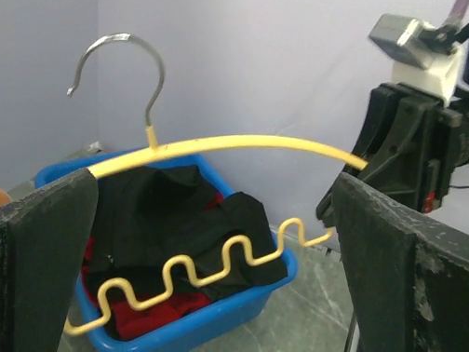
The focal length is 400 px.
Would moving the black cloth at (155, 225) left or right bring it to the horizontal centre of the image?
Right
If the red cloth at (136, 323) were picked up and set down at the blue bin at (221, 317), which way would it have moved across the image: left or right?
Right
For the red cloth at (136, 323) to reach the black cloth at (155, 225), which vertical direction in the image does it need to move?
Up
quick one: in the image, would the blue bin at (221, 317) go down or up to get to the black cloth at (155, 225)?
Up
